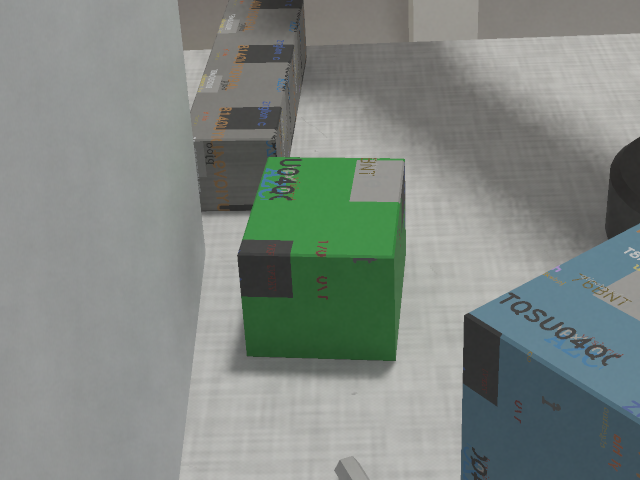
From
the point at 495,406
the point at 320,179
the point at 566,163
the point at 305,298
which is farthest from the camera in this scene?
the point at 566,163

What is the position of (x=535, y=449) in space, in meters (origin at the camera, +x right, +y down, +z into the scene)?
(0.051, 0.050, 0.291)

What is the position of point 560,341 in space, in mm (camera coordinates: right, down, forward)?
(56, 24, 283)

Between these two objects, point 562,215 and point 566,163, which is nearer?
point 562,215

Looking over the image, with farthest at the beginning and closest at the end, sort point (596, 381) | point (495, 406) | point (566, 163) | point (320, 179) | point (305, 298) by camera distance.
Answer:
1. point (566, 163)
2. point (320, 179)
3. point (305, 298)
4. point (495, 406)
5. point (596, 381)

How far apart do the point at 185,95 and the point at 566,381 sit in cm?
27.6

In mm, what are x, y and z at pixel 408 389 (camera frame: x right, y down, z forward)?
(34, 57, 467)

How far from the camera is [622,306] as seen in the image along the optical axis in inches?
11.55

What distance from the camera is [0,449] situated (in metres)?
0.21

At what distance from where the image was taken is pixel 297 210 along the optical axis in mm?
489

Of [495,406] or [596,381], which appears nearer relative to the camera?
[596,381]

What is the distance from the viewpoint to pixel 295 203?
494mm

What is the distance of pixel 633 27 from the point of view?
8.058 ft

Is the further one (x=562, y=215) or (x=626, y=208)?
(x=562, y=215)

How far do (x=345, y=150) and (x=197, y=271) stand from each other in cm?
14.8

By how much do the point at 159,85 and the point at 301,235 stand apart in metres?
0.08

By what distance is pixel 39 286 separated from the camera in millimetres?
239

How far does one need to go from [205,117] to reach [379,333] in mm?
169

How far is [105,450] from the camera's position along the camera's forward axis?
0.30 metres

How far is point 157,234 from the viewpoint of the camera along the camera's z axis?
0.41 metres

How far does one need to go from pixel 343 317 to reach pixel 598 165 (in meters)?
0.20

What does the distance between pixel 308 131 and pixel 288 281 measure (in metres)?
0.21

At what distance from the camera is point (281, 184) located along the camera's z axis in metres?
0.51
